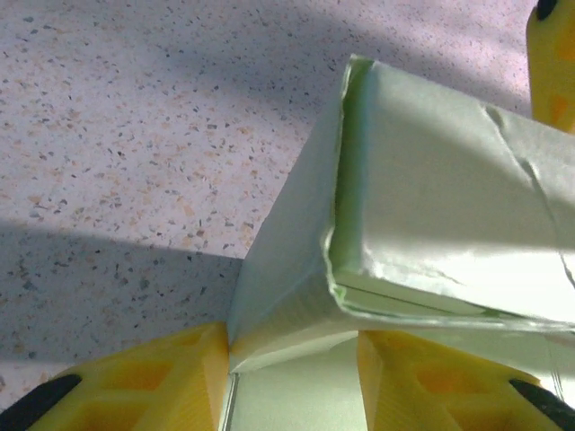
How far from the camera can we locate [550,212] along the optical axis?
0.194 ft

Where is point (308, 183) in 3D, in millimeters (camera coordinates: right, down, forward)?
(4, -6, 66)

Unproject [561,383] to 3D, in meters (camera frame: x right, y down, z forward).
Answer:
(0.123, 0.076, 0.156)

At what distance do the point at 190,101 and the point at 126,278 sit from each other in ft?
0.313

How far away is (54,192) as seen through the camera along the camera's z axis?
0.439 ft

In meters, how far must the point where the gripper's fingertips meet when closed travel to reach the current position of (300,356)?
0.039

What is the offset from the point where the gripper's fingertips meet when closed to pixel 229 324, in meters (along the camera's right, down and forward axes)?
(-0.021, 0.004, 0.028)

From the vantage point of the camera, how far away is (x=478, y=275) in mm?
52

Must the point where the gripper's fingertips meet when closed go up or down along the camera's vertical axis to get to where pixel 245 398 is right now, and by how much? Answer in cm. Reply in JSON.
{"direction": "down", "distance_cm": 2.8}

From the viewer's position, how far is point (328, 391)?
0.413 ft

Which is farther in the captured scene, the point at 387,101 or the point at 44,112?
the point at 44,112

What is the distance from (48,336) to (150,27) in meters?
0.167

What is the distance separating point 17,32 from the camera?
6.55 inches

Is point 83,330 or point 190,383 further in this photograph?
point 83,330

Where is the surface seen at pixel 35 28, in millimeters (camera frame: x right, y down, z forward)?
(-124, -92, 171)

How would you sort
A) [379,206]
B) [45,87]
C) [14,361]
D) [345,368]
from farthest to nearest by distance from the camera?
[45,87] > [345,368] > [14,361] > [379,206]

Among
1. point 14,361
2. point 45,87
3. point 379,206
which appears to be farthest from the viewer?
point 45,87

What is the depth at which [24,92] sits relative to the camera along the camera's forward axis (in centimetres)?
15.1

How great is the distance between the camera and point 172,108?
17.1 cm

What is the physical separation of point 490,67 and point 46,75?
1.043 ft

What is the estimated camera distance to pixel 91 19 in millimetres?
185

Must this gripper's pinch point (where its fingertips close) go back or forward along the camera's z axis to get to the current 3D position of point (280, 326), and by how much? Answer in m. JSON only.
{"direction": "back", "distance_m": 0.023}

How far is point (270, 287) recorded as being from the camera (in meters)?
0.075

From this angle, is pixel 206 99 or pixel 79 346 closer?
pixel 79 346

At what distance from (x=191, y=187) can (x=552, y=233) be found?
0.422 ft

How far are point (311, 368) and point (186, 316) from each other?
1.95 inches

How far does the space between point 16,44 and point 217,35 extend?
0.101m
